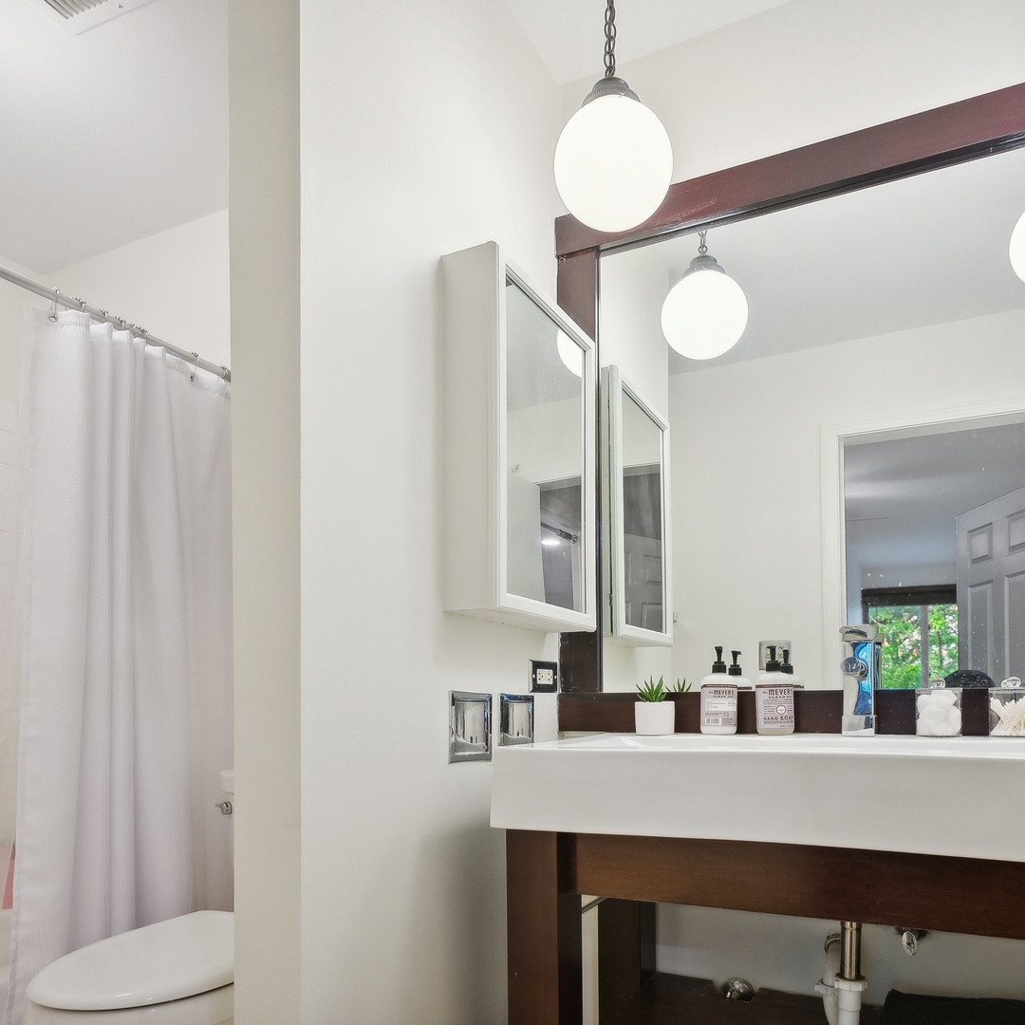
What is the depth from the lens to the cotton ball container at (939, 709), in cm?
129.0
